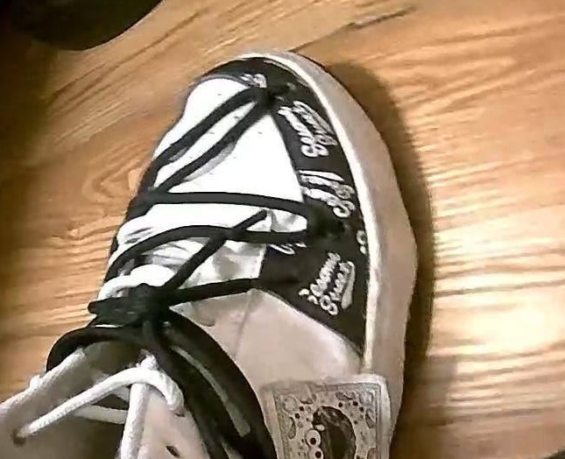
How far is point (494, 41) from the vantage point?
26.5 cm

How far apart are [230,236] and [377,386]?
70 millimetres

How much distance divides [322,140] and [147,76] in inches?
7.43

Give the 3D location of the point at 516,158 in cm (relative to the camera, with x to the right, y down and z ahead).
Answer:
(9.1, -3.0, 24.4)

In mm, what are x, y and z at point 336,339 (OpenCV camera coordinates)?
(18, 36, 214)

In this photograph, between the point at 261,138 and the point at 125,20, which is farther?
the point at 125,20

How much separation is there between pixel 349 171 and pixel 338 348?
6.6 cm

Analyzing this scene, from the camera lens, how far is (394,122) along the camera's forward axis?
27.9cm

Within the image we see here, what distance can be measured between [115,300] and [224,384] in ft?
0.175

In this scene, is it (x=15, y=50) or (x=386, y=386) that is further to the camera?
(x=15, y=50)

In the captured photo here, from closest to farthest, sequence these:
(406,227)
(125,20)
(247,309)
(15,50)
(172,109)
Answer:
(247,309) < (406,227) < (172,109) < (125,20) < (15,50)

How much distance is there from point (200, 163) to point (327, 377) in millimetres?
94

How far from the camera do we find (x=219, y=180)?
9.49 inches

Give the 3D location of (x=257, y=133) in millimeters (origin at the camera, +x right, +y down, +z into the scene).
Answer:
(-9, -36, 244)

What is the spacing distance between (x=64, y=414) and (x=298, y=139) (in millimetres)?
127

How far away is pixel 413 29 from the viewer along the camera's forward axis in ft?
0.955

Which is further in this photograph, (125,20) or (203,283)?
(125,20)

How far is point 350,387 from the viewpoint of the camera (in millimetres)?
206

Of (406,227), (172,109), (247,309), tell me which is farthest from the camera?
(172,109)

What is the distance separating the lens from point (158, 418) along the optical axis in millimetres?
168

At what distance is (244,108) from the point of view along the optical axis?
9.84 inches

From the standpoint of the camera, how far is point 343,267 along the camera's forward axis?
223 mm

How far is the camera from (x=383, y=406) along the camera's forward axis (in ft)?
0.695
